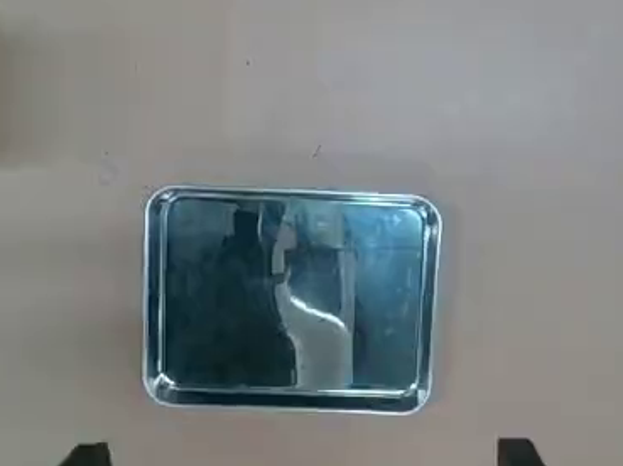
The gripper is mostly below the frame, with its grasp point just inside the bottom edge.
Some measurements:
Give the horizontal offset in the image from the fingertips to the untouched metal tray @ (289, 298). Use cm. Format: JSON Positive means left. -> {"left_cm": 4.6}
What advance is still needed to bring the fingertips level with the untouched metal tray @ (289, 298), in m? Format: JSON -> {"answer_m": 0.441}
